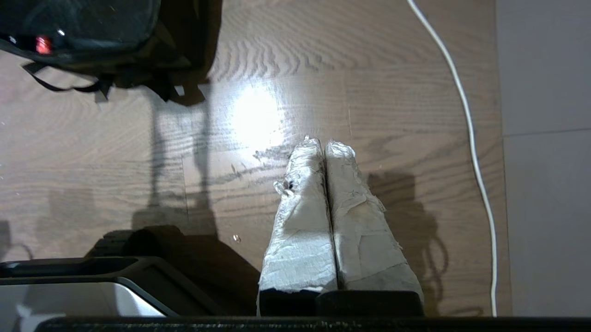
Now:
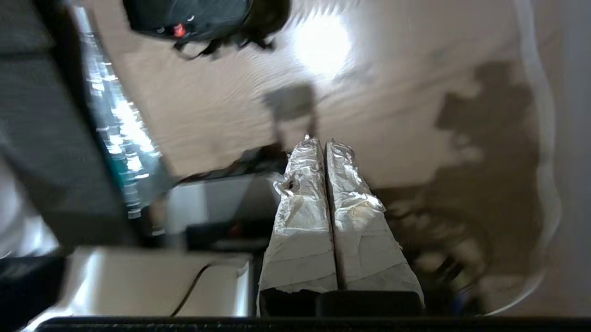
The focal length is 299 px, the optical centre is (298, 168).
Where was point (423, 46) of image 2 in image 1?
[365, 130]
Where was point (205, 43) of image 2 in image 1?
[89, 77]
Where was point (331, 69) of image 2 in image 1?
[256, 138]
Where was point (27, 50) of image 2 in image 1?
out of view
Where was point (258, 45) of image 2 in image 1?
[165, 94]
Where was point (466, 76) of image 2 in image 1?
[410, 171]
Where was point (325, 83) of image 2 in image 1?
[246, 153]
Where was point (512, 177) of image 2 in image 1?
[459, 299]
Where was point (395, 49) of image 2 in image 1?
[334, 128]
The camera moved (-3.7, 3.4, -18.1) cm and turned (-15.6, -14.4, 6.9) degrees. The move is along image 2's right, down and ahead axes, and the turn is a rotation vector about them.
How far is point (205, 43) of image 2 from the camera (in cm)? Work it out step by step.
Same point in image 1: (89, 77)
Lens distortion: small
Corrected for the turn = (89, 77) rotated by (15.6, 14.4, -6.9) degrees = (157, 20)
Disparity in x = 157 − 205 = -48 px
Pixels from centre = 157 − 298 = -141 px
Depth = (focal length × move right − pixels from centre × move ahead) ÷ disparity = (299 × (-3.7) − (-141) × (-18.1)) ÷ (-48) = (-1106.3 − 2552.1) ÷ (-48) = -3658.4 ÷ (-48) = 76.2 cm
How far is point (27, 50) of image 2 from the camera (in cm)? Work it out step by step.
Same point in image 1: out of view, so can't triangulate
Depth ≈ 71.9 cm
